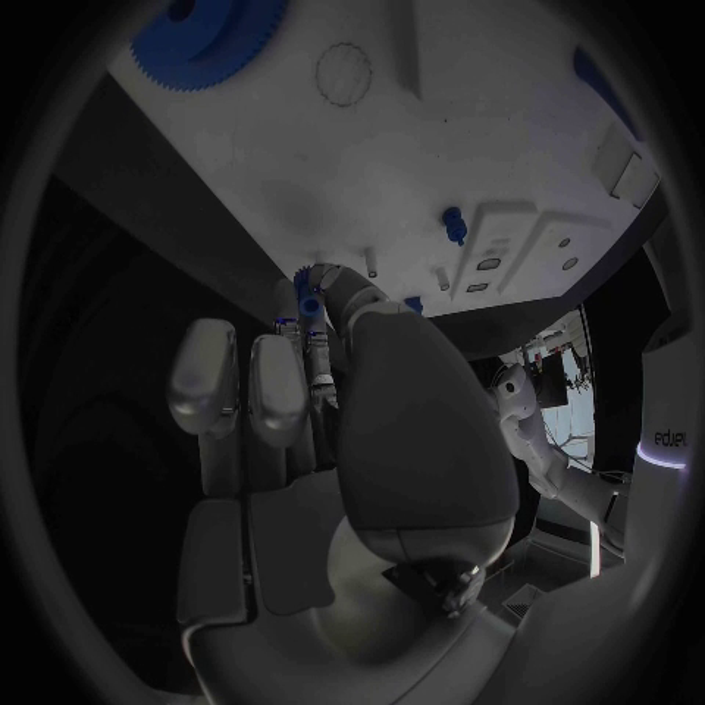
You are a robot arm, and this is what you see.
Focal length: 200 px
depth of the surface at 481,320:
30.0 centimetres
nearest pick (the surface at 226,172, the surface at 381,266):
The surface at 226,172
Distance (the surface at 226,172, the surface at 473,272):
20.8 centimetres
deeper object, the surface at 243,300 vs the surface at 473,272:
The surface at 243,300
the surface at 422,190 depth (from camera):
10.3 centimetres
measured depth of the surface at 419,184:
9.9 centimetres
